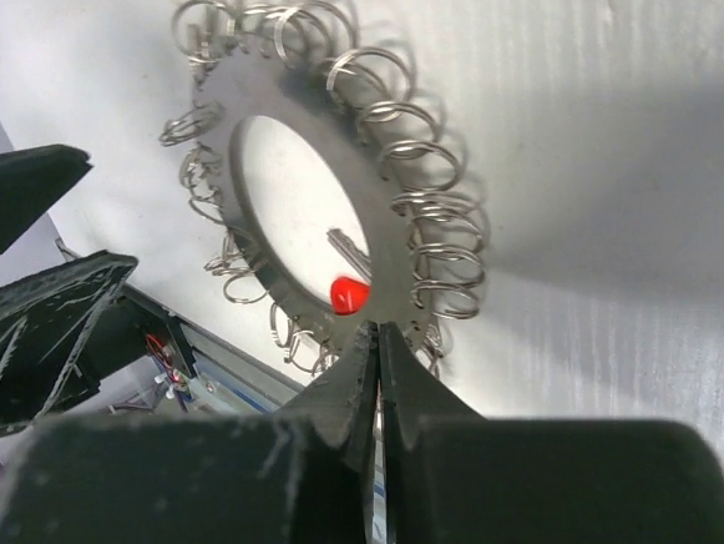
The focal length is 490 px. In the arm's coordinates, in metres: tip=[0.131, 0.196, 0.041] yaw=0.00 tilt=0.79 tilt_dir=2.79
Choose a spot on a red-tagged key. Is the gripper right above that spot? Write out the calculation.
Red-tagged key: pixel (348, 292)
Where the gripper would land: (422, 300)
Gap right in the image ≈ -0.042 m
Gap up in the image ≈ -0.021 m
Image right, in the arm's axes = (cos(yaw), sin(yaw)) = (cos(0.00), sin(0.00)) = (1.000, 0.000)
Image up, in the arm's axes = (-sin(yaw), cos(yaw)) = (0.000, 1.000)
Move = gap right × image right + gap up × image up = -0.042 × (1.000, 0.000) + (-0.021) × (0.000, 1.000) = (-0.042, -0.021) m
New position = tip + move = (0.131, 0.196) + (-0.042, -0.021) = (0.089, 0.175) m
Length of the move = √((-0.042)² + (-0.021)²) = 0.047 m
Lined up (within 0.02 m)? 0.047 ≥ 0.02, so no
